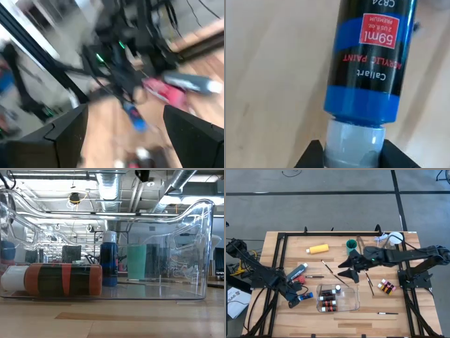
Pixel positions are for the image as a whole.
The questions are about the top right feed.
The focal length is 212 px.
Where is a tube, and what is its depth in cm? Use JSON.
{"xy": [369, 55], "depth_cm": 8.4}
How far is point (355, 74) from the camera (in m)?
0.086
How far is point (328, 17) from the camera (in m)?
0.150
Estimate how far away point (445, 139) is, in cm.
21.1
